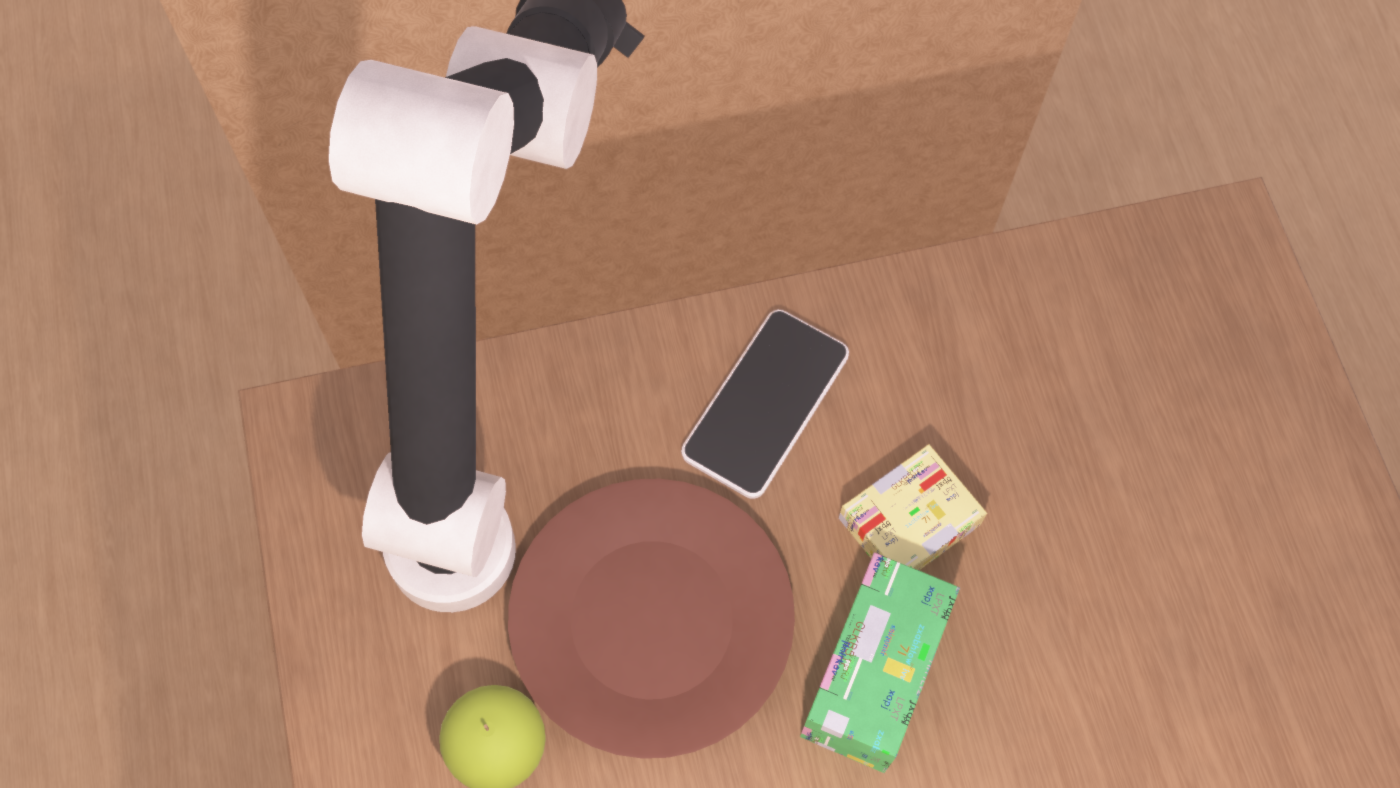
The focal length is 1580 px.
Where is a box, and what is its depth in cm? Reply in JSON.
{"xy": [880, 663], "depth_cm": 109.6}
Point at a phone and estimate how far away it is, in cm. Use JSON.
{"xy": [765, 403], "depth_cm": 123.5}
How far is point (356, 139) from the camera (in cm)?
83.2
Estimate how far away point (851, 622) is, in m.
1.11
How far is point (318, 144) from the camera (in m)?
1.57
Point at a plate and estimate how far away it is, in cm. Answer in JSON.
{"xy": [651, 618], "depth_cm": 117.2}
